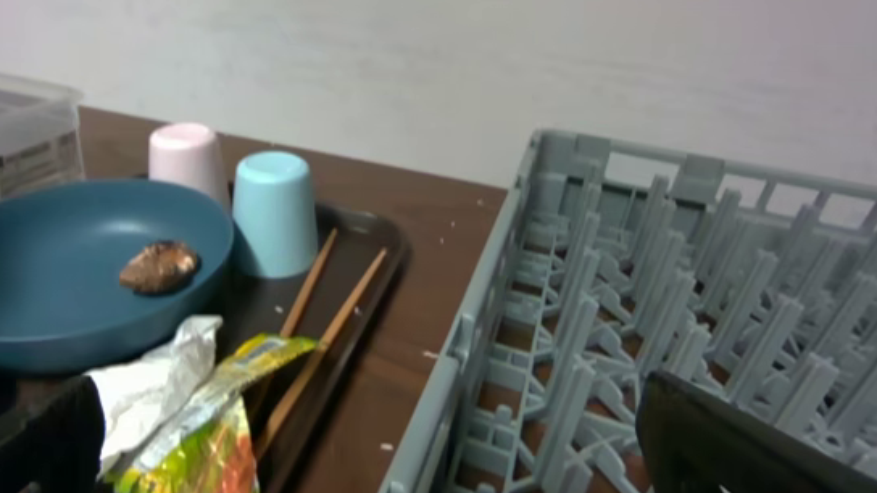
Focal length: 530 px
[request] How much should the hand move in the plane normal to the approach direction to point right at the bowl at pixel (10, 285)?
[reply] left 0.264m, down 0.123m
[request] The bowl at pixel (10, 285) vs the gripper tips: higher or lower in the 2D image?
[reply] higher
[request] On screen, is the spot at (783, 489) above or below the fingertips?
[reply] below
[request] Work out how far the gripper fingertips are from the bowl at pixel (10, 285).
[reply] 0.384m
